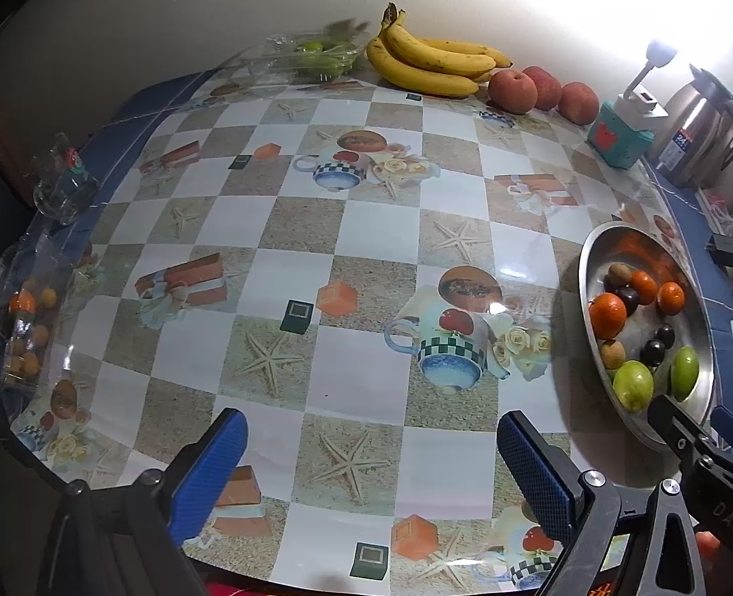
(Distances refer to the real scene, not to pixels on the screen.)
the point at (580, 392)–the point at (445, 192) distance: 21.8 centimetres
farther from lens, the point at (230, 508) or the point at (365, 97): the point at (365, 97)
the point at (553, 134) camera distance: 35.4 centimetres
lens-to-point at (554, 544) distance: 14.0 centimetres
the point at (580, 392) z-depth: 20.1 centimetres
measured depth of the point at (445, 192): 28.5 centimetres
